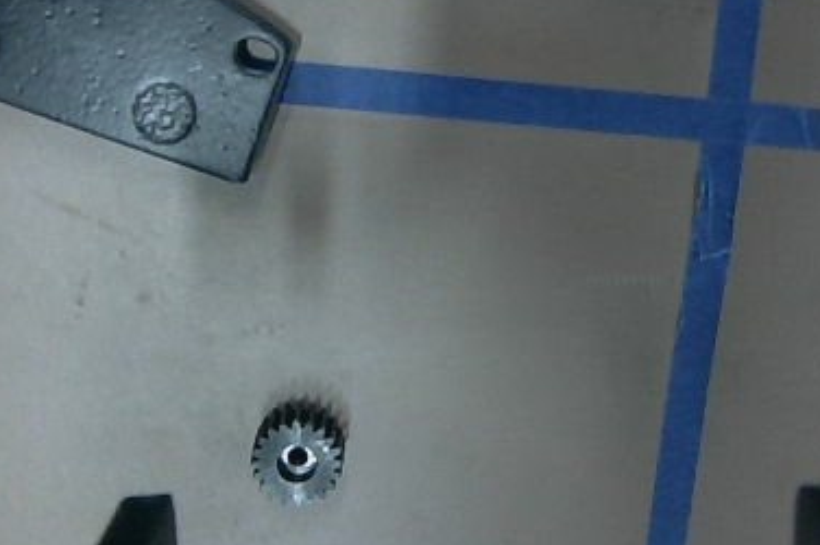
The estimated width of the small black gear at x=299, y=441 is 2.2 cm.
